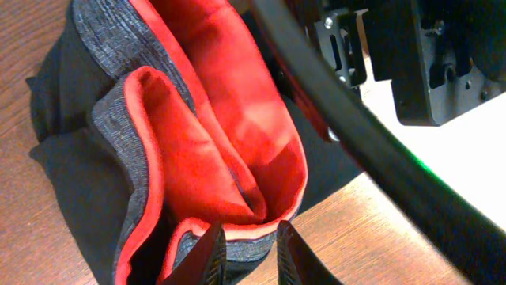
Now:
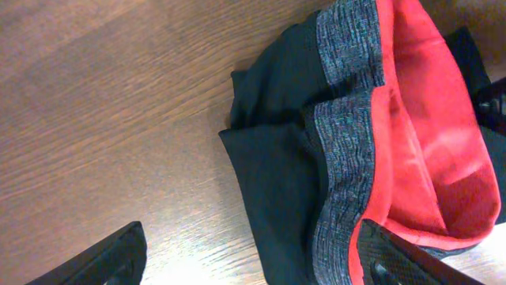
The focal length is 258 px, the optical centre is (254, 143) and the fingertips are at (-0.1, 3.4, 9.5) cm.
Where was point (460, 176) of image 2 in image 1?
[276, 152]
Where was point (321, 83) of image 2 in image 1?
[102, 77]
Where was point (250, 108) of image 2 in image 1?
[48, 117]
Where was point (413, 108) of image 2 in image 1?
[216, 87]
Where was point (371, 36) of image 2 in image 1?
[123, 12]
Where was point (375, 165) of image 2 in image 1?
[147, 162]
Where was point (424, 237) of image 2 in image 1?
[229, 230]
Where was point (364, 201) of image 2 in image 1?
[141, 207]
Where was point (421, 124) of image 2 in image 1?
[230, 103]
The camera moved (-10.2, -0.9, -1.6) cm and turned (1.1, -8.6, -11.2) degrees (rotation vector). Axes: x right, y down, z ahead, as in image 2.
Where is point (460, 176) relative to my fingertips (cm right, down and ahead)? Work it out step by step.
In image 1: (276, 152)
Lens distortion: small
With the camera's turn undone = (276, 152) rotated by (-1.1, 8.6, 11.2) degrees = (313, 165)
Disparity in x = 313 - 460 = -147 px
Pixels from centre = 313 - 254 = 59 px
Depth = (focal length * move right - pixels from centre * move ahead) / disparity = (258 * (-10.2) - 59 * (-1.6)) / (-147) = (-2631.6 - (-94.4)) / (-147) = -2537.2 / (-147) = 17.3 cm
Right of the camera: about 14.1 cm
Down from the camera: about 2.3 cm
Offset = (right, down, depth) - fingertips = (14.1, 2.3, 17.3) - (-0.1, 3.4, 9.5) = (14.2, -1.1, 7.8) cm
Between the fingers? no
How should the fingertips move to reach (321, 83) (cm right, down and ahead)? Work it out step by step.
In image 1: (102, 77)
Lens distortion: small
With the camera's turn undone = (102, 77) rotated by (-1.1, 8.6, 11.2) degrees = (164, 64)
Disparity in x = 164 - 321 = -157 px
Pixels from centre = 164 - 254 = -90 px
Depth = (focal length * move right - pixels from centre * move ahead) / disparity = (258 * (-10.2) - (-90) * (-1.6)) / (-157) = (-2631.6 - 144) / (-157) = -2775.6 / (-157) = 17.7 cm
Right of the camera = (x - centre x) * depth / focal length = (321 - 254) * 17.7 / 258 = 4.6 cm
Down from the camera = (y - centre y) * depth / focal length = (83 - 143) * 17.7 / 258 = -4.1 cm
Offset = (right, down, depth) - fingertips = (4.6, -4.1, 17.7) - (-0.1, 3.4, 9.5) = (4.7, -7.5, 8.2) cm
Between the fingers? no
